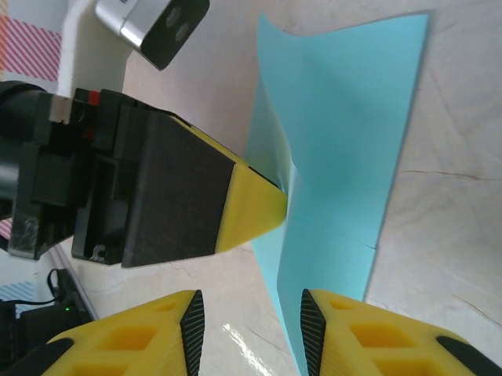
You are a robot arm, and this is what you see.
approach-axis distance from fingertips to the thin creased turquoise paper plane at pixel (335, 90) ... 3.5 inches
the thin creased turquoise paper plane at pixel (335, 90) left or right of hand ... Right
